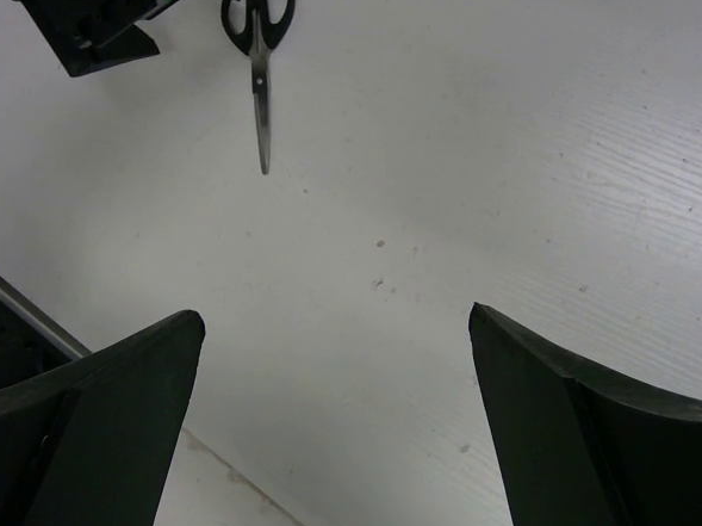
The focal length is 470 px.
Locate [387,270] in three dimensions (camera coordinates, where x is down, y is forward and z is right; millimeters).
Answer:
(5, 320, 25)

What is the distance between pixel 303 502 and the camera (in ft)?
1.109

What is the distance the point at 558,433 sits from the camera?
8.7 cm

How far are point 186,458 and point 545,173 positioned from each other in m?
0.339

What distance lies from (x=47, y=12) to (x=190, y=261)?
189mm

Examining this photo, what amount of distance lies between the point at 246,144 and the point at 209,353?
0.544 ft

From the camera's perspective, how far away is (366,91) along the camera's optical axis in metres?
0.330

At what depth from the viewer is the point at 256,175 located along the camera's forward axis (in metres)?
0.361

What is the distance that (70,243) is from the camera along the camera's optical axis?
43.1 centimetres

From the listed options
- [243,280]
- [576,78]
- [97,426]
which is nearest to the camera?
[97,426]

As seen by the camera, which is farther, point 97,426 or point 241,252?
point 241,252

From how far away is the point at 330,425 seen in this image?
0.332m

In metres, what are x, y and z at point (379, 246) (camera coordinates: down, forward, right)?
(-0.011, 0.323, 0.019)

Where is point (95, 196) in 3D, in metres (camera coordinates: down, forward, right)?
(-0.060, 0.421, -0.230)

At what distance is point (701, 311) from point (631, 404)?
236 millimetres

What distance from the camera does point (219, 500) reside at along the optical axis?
0.363m

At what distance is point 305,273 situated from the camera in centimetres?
34.3

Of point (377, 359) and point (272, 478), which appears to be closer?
point (377, 359)

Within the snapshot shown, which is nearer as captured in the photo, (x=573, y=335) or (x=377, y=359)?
(x=573, y=335)

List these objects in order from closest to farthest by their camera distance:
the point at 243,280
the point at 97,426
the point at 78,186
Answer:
the point at 97,426 → the point at 243,280 → the point at 78,186

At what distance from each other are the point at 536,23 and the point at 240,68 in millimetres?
219

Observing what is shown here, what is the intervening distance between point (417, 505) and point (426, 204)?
0.647 ft

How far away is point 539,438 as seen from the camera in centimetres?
9.6
